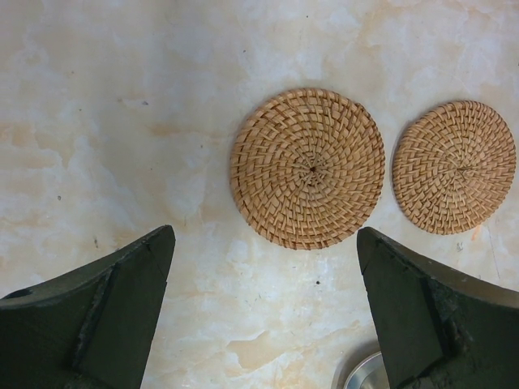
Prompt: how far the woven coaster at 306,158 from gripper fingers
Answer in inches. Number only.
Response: 3.0

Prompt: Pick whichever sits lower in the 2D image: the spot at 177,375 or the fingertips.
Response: the spot at 177,375

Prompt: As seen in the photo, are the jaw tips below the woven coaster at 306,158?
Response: yes

